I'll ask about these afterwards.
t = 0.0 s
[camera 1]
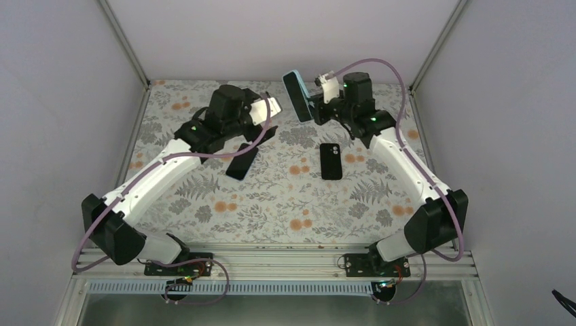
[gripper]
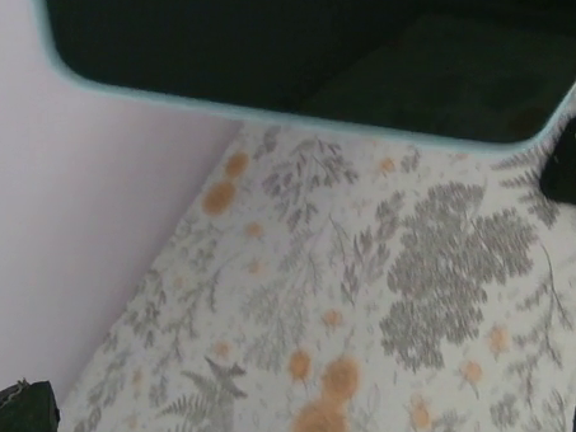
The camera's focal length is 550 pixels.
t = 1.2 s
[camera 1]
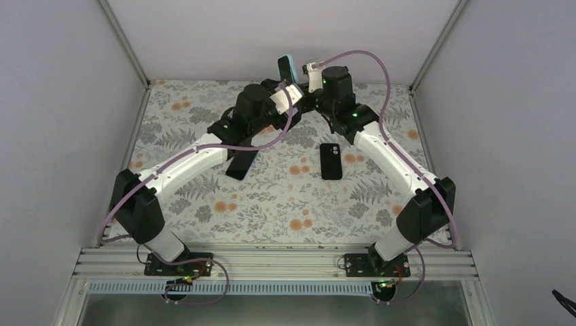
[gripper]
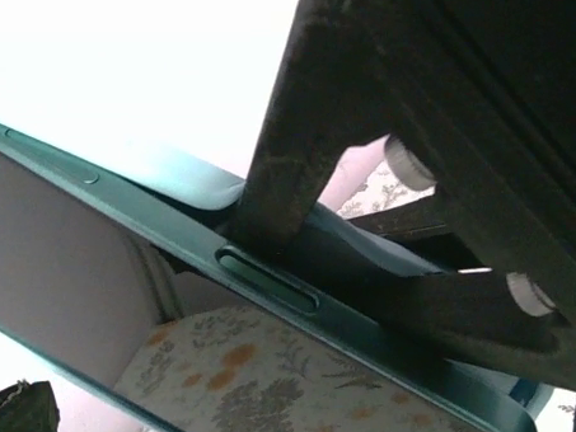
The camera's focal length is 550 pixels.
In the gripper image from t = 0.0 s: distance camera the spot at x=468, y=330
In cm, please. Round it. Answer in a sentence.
The camera is 39 cm from the spot at x=468, y=330.

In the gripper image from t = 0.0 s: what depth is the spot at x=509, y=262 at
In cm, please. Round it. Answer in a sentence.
It's 39 cm away.

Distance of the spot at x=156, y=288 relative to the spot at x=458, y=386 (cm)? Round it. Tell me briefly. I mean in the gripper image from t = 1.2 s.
Around 5 cm, point to point.

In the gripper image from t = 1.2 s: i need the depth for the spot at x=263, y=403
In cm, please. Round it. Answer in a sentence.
The depth is 10 cm.

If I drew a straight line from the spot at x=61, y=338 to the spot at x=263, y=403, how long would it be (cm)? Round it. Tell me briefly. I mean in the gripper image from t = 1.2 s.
Around 5 cm.

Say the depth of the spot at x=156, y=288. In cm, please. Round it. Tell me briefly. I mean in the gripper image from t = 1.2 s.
Roughly 9 cm from the viewpoint.

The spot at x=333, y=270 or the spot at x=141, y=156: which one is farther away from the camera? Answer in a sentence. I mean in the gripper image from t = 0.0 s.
The spot at x=141, y=156 is the more distant one.

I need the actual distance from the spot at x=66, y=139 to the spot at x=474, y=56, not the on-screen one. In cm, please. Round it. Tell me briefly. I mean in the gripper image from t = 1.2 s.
Straight line: 7 cm.

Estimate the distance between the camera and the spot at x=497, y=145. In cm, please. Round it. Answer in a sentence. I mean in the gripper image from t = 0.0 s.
That's 17 cm.

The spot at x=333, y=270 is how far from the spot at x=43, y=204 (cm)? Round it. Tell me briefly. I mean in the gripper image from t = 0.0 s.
Around 26 cm, point to point.

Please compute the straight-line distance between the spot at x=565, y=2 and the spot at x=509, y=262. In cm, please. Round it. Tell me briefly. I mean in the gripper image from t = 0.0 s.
Around 29 cm.

